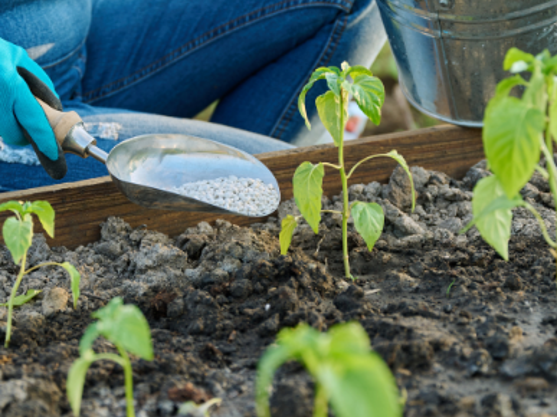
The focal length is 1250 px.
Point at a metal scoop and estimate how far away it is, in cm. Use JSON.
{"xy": [160, 163], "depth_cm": 130.2}
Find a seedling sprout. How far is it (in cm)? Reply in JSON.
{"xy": [524, 150], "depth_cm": 94.2}
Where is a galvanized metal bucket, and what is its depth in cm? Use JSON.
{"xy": [494, 10], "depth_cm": 122.7}
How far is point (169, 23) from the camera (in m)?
1.536
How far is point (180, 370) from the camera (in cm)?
107.1
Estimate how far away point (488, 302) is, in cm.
113.5
